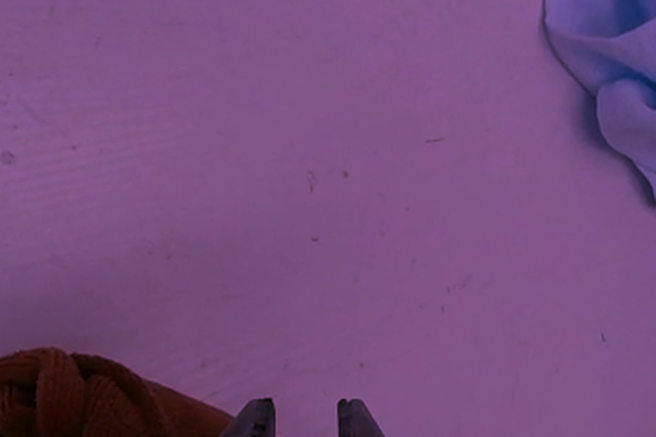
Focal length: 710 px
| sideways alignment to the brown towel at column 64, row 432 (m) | left: 0.049 |
